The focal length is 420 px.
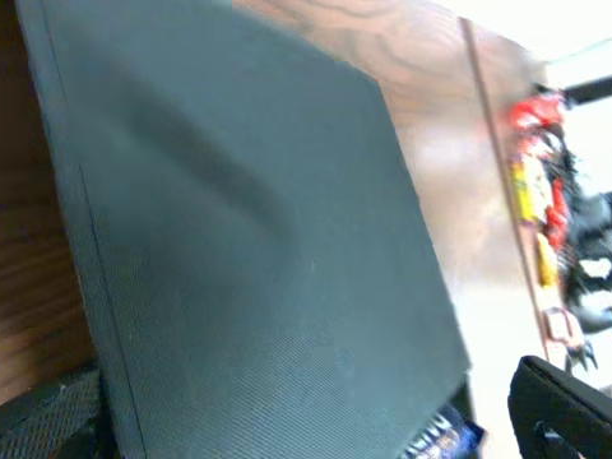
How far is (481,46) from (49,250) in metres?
0.87

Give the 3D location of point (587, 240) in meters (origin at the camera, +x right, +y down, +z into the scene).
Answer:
(0.999, 0.039, 1.433)

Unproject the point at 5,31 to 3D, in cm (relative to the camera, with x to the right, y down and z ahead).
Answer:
(-10.8, -7.1, 15.0)

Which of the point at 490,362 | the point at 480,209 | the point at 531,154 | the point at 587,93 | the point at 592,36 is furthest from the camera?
the point at 592,36

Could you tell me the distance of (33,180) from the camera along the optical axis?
0.490 ft

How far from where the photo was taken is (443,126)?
526 mm

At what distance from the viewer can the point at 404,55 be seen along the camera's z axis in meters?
0.46

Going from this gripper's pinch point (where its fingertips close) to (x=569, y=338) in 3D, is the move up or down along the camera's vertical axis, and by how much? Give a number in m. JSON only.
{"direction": "down", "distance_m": 0.197}

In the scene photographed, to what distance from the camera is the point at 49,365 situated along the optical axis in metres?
0.14

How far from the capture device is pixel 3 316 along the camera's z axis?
13.7 centimetres

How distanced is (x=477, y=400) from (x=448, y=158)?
11.51 inches

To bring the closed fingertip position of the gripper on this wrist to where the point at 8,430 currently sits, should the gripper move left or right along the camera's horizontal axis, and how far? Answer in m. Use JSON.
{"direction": "left", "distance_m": 0.048}

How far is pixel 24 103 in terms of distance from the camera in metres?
0.15

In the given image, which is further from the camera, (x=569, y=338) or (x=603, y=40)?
(x=603, y=40)

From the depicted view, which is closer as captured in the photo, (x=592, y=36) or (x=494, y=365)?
(x=494, y=365)

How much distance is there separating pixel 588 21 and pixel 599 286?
2.700 ft

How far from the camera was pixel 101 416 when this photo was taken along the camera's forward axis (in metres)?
0.09

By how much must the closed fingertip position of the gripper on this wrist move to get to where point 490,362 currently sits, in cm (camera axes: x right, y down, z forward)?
(23.6, 13.8, 42.9)

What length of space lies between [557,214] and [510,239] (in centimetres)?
38.3

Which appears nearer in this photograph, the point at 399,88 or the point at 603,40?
the point at 399,88

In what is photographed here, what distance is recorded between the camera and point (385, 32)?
1.402 ft

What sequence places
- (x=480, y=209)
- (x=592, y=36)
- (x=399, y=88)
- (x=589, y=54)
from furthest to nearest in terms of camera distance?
1. (x=589, y=54)
2. (x=592, y=36)
3. (x=480, y=209)
4. (x=399, y=88)

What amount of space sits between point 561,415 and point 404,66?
0.44 m

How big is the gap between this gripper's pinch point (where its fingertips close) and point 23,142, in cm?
13.2

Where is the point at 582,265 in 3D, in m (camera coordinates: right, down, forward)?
(0.891, 0.117, 1.302)

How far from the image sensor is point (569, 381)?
7.7cm
